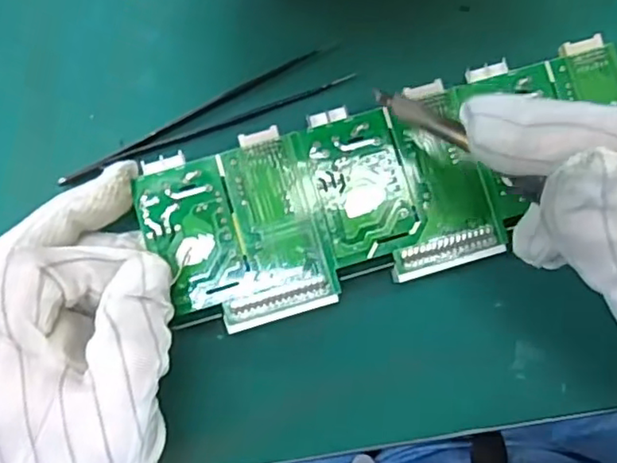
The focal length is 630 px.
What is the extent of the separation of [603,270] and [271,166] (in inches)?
5.17

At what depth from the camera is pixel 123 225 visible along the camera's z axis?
10.28 inches

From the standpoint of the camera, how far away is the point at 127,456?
8.20 inches

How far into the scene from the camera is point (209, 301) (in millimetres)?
250

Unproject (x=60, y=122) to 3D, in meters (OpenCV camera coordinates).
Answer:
(-0.105, -0.046, 0.274)

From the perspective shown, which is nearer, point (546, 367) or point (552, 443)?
point (546, 367)

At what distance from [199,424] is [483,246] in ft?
0.466

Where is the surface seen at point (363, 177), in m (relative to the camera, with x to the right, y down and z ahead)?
(0.023, -0.022, 0.252)

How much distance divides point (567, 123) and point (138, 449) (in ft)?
0.561

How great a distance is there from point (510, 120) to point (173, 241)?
13.8cm

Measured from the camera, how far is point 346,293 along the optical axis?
276mm

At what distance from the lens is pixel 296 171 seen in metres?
0.252

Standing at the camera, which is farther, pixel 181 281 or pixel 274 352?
pixel 274 352

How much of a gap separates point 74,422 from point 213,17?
17.1 centimetres

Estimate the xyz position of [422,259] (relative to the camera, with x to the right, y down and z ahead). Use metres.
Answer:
(0.046, 0.011, 0.250)

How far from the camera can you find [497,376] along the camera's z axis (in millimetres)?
274

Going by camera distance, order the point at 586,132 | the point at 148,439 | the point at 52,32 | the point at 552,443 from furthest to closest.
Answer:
the point at 552,443, the point at 52,32, the point at 148,439, the point at 586,132

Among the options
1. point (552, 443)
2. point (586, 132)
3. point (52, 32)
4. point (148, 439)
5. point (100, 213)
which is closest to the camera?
point (586, 132)

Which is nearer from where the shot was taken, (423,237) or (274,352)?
(423,237)

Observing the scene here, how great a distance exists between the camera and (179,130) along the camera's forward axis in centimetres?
26.7

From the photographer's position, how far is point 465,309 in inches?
10.79

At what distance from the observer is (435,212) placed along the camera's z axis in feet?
0.821
